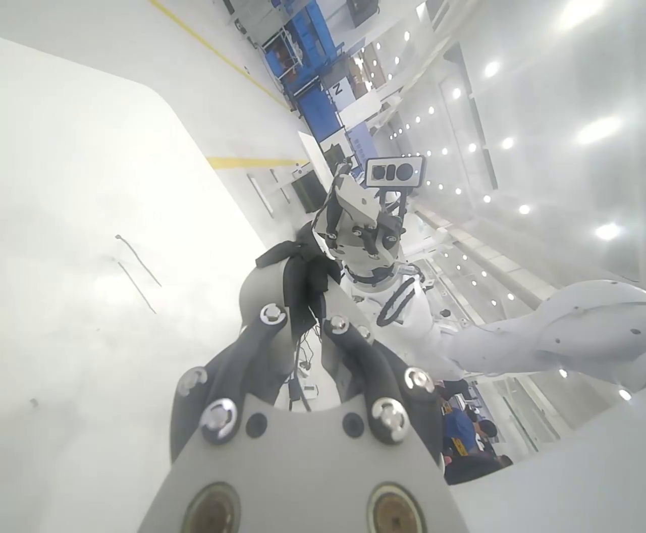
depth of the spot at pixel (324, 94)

528.3 cm

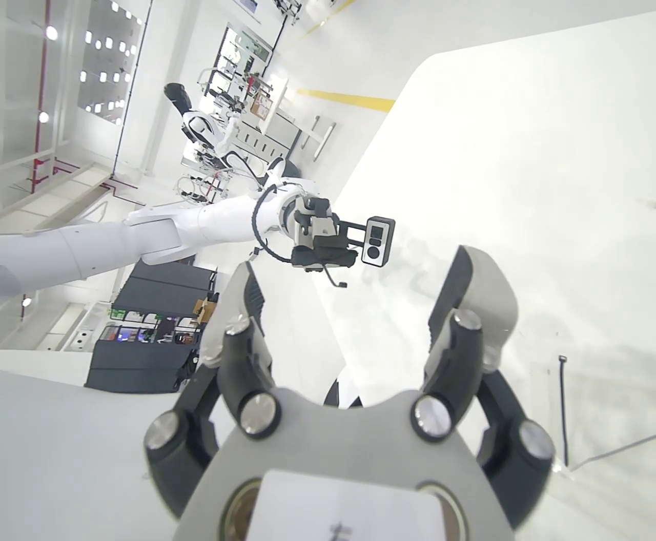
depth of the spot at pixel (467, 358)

6.8 cm

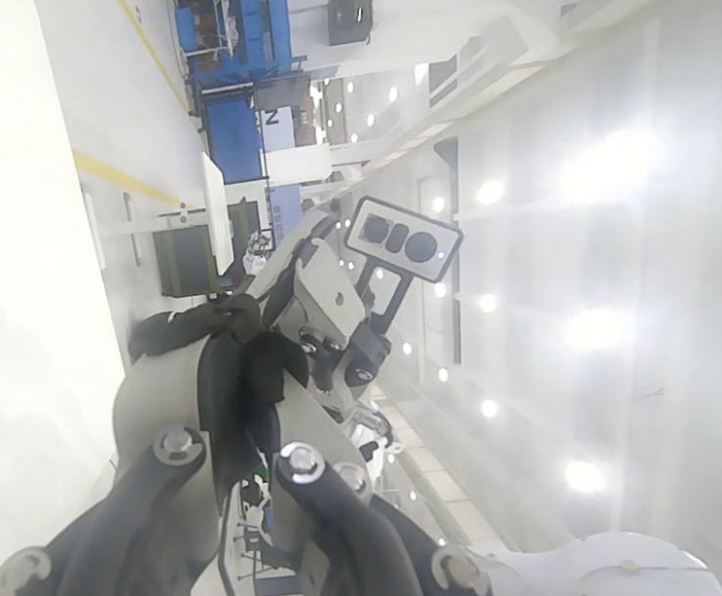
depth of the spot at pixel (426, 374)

702.2 cm

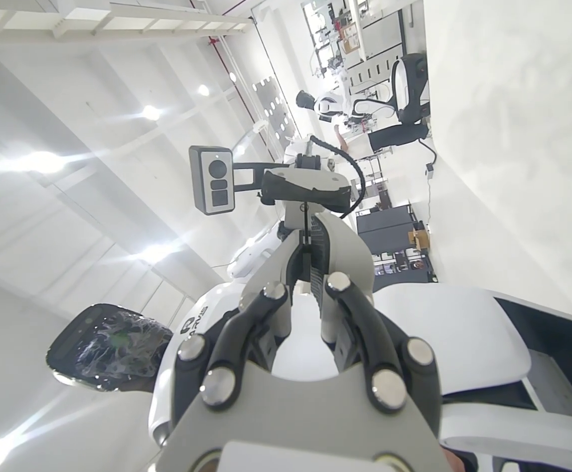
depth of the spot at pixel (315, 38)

502.3 cm

